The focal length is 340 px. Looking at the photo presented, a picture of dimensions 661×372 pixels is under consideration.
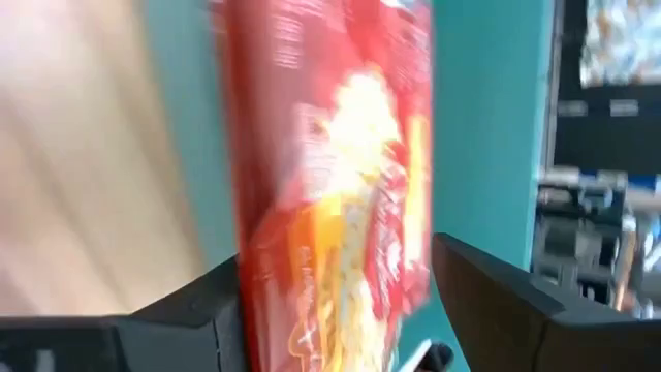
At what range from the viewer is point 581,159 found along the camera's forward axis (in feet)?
12.37

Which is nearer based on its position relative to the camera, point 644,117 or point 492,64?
point 492,64

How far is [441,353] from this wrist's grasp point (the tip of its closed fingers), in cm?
13.9

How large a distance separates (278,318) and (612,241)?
366.4cm

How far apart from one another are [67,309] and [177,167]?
0.07m

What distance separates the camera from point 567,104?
3.69 m

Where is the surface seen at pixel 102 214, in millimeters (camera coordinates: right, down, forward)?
(-98, 11, 145)

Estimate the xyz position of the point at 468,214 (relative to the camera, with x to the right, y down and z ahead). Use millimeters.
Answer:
(90, 17, 215)

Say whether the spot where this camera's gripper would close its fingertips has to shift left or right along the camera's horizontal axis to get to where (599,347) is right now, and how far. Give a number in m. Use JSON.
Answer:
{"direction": "right", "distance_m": 0.030}

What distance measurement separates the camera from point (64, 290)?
0.14 m

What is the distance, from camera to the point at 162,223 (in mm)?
164

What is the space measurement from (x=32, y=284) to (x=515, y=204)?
24.0 centimetres

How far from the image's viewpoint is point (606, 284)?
259.0 cm

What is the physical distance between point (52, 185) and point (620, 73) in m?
4.53

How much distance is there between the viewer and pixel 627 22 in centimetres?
313.3

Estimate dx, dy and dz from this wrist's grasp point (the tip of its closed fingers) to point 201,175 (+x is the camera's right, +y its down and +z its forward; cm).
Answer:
(-7.7, -2.5, 6.6)

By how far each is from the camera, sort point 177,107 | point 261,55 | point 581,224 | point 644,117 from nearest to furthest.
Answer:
point 261,55 < point 177,107 < point 581,224 < point 644,117

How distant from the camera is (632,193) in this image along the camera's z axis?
10.741 feet

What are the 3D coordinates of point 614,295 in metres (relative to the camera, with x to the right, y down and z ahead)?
(2.209, 0.825, 2.560)

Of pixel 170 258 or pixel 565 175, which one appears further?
pixel 565 175

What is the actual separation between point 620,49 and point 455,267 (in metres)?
4.44

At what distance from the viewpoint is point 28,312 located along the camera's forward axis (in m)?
0.13

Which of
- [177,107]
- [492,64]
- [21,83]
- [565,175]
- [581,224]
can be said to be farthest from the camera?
[565,175]

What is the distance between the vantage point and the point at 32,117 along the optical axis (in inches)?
4.91

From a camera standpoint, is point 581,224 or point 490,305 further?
point 581,224

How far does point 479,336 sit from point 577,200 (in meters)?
3.88

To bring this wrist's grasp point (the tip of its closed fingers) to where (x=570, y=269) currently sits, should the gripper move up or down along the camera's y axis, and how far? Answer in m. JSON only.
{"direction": "down", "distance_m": 0.644}
